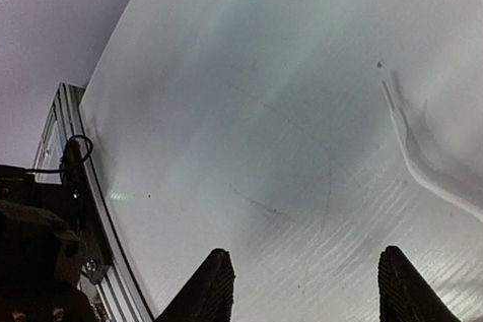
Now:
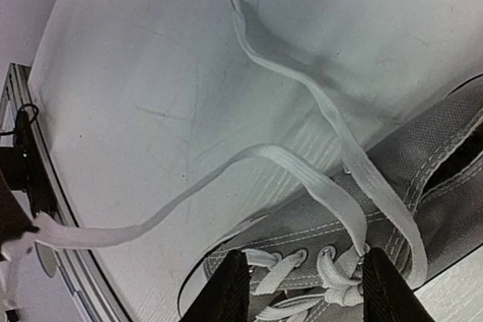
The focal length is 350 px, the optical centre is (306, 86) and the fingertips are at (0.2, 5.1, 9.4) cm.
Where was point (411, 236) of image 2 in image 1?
out of view
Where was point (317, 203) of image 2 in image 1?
out of view
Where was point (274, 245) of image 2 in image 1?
out of view
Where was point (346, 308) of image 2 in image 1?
out of view
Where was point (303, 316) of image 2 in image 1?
out of view
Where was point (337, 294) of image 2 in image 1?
out of view
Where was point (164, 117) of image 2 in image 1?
[276, 215]
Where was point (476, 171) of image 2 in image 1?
out of view
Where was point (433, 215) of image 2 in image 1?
out of view
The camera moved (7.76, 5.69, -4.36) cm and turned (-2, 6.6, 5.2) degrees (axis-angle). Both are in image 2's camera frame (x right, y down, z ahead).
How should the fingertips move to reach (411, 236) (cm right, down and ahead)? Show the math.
Same point in image 1: out of view, so can't triangulate
Depth ~ 12.4 cm
Right of the camera ~ 4.1 cm
Down from the camera ~ 5.9 cm
From the fingertips = (right, down, depth) - fingertips = (4.1, 5.9, 12.4) - (0.2, 5.1, 9.4) = (3.9, 0.8, 3.0) cm
If I closed now, would that point be between the fingertips? no
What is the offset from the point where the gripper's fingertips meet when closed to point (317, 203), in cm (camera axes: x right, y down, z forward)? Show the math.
Same point in image 1: out of view, so can't triangulate
Depth ~ 15.2 cm
Right of the camera ~ 0.5 cm
Down from the camera ~ 5.3 cm
From the fingertips = (right, down, depth) - fingertips = (0.5, 5.3, 15.2) - (0.2, 5.1, 9.4) = (0.3, 0.2, 5.8) cm
If I closed now, would that point be between the fingertips? no
